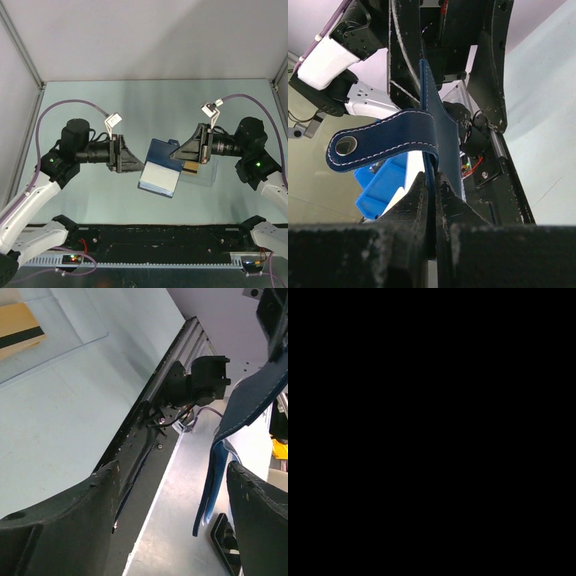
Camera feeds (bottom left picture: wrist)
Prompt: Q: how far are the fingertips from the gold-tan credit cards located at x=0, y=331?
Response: I'd put it at 32 cm.

